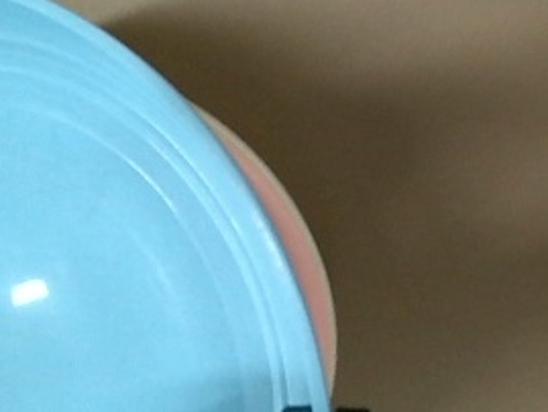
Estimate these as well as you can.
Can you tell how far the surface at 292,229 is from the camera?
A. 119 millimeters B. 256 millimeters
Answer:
B
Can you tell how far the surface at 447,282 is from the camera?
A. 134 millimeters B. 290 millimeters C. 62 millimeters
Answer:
B
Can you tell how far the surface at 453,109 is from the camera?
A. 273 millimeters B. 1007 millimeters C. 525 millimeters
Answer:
A
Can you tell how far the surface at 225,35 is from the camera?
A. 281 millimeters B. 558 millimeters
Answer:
A
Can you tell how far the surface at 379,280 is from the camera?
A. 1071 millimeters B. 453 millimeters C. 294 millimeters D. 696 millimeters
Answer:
C
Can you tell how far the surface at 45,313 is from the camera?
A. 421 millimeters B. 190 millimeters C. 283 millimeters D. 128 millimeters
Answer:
B
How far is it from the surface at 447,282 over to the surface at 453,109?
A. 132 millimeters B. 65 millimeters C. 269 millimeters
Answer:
B
